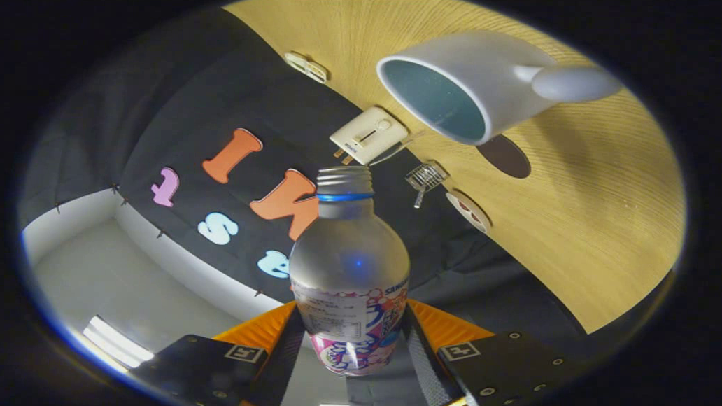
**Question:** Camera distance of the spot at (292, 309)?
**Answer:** 4.6 in

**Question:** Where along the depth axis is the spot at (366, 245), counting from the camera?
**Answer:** 3.8 in

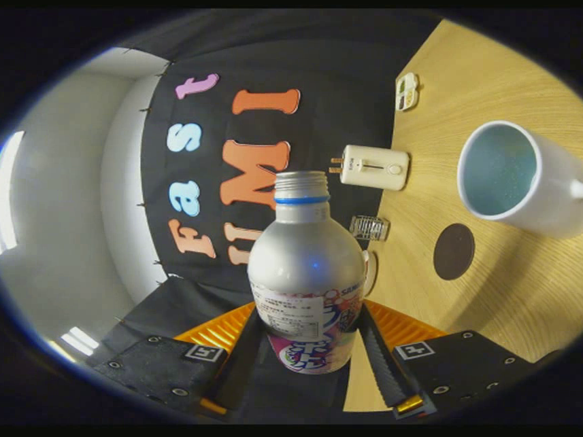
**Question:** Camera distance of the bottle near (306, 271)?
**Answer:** 3.7 in

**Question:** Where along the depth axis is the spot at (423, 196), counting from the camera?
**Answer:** 11.3 in

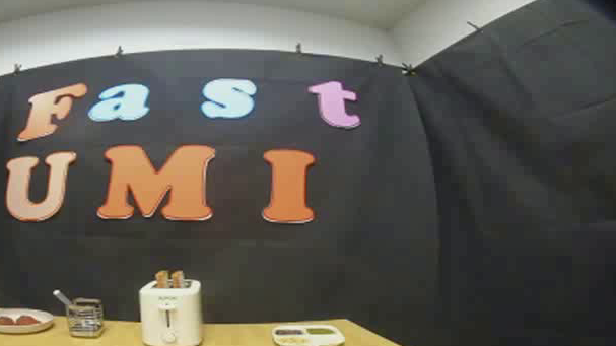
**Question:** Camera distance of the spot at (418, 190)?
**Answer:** 42.1 in

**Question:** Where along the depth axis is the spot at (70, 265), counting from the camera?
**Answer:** 29.5 in

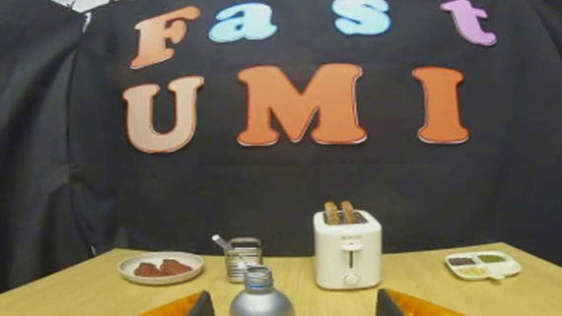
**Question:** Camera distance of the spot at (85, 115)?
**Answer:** 37.1 in

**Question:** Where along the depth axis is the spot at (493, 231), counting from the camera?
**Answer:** 30.4 in

